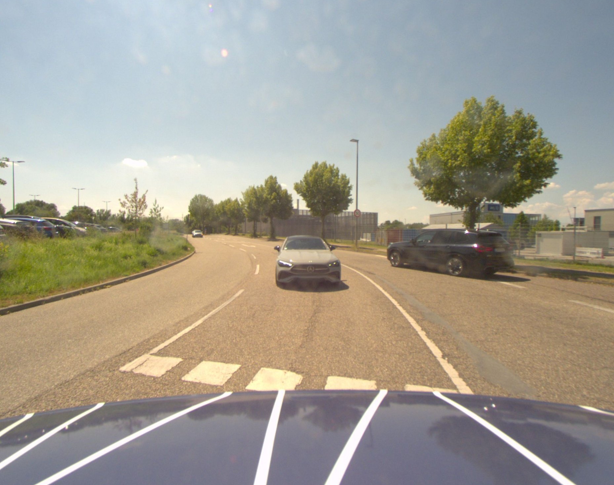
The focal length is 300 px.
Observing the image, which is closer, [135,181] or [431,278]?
[431,278]

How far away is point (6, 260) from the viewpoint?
7545 mm

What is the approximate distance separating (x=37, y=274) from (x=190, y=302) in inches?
179

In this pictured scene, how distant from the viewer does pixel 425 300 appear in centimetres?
764

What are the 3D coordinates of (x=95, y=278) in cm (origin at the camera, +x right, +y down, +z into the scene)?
(-637, 109, 850)

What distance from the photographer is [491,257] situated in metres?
9.77

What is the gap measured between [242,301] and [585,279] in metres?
11.3

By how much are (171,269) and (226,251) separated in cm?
983

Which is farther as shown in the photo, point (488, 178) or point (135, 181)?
point (135, 181)

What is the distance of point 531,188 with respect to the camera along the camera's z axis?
40.3 feet

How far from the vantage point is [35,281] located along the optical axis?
719cm

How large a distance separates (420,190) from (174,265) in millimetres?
12584

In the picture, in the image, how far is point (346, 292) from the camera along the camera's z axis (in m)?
8.58

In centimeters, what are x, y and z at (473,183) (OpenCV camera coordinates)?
(712, -259, 1380)

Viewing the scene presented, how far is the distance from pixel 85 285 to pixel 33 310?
6.79ft

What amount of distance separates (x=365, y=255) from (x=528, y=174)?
9.03 m

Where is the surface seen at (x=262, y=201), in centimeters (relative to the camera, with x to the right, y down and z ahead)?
(-637, -561, 4089)

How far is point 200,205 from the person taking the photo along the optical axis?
76463mm

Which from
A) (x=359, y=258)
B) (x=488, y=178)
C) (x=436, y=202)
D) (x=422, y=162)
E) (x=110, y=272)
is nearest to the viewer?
(x=110, y=272)

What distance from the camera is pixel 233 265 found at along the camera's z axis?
14.5 metres

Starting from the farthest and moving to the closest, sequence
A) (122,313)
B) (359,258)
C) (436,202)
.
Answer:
(359,258)
(436,202)
(122,313)

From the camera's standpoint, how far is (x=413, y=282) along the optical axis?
33.3 ft
